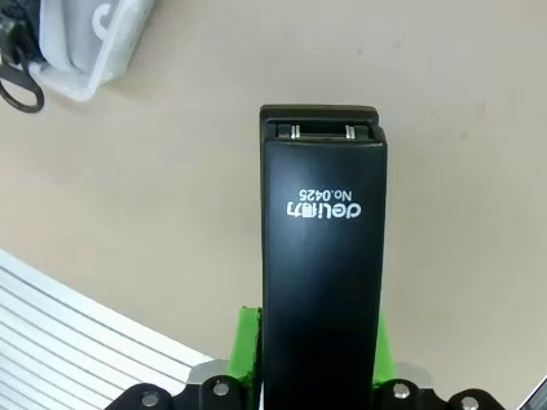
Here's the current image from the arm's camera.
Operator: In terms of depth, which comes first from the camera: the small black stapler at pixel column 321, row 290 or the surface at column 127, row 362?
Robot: small black stapler at pixel column 321, row 290
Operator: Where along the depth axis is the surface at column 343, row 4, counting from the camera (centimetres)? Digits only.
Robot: 29.8
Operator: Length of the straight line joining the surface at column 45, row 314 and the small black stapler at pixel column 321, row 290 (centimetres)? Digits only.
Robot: 56.6
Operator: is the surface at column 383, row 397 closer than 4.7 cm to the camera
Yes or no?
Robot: no
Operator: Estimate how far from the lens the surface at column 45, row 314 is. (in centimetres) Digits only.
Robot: 55.8
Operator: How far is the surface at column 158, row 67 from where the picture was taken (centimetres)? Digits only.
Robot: 31.9
